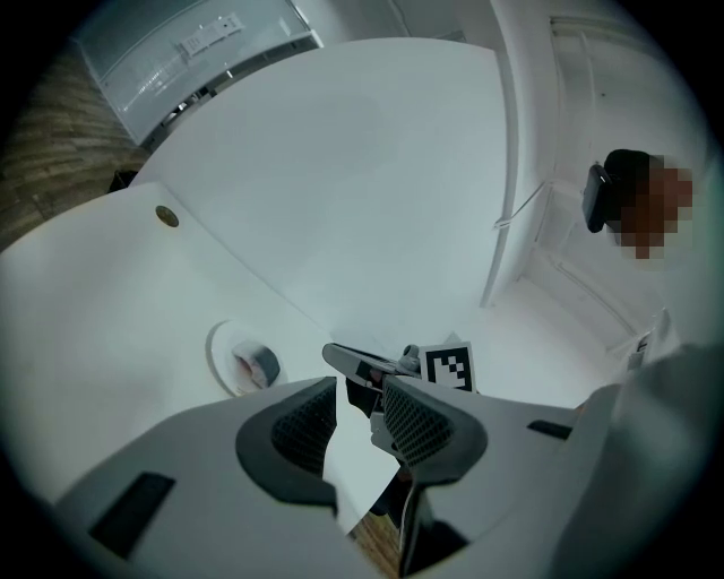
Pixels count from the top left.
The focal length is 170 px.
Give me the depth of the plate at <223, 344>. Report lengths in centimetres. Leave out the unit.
21.9
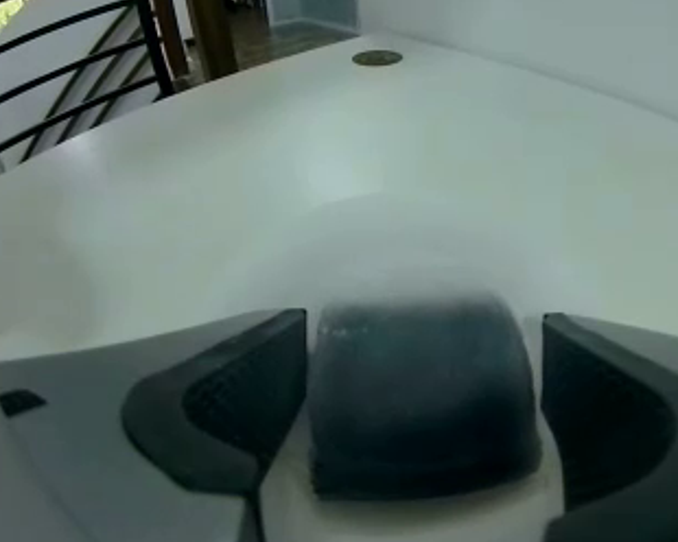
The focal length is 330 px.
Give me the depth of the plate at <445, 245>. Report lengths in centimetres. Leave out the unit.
13.2
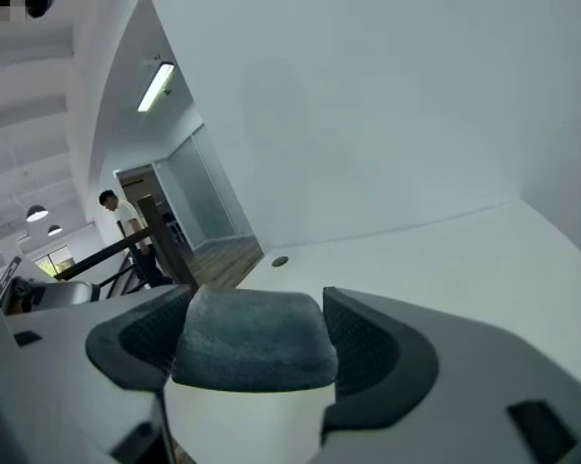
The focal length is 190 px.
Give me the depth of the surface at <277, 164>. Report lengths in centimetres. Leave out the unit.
59.7
